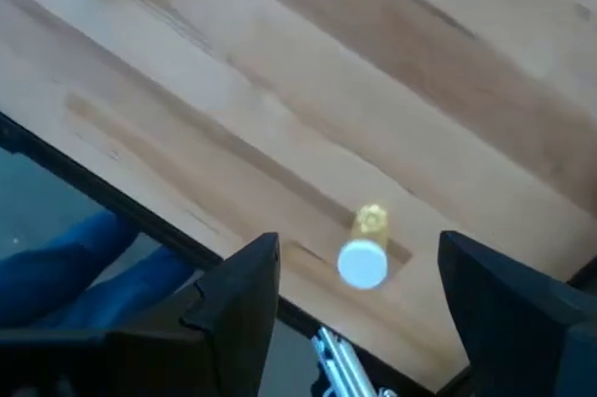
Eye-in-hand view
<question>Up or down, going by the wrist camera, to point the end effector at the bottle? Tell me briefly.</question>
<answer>Looks like down.</answer>
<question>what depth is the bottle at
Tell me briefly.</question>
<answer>Roughly 214 millimetres from the viewpoint.</answer>
